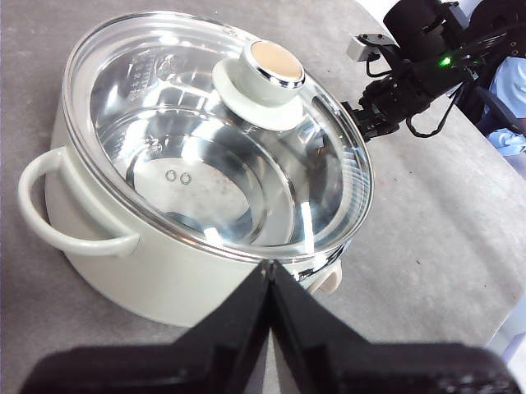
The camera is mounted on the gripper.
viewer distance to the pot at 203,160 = 0.410 meters
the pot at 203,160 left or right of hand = Left
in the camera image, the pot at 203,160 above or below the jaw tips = Above
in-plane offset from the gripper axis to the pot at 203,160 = 0.073 meters to the left / 0.034 meters down
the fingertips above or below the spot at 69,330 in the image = Above
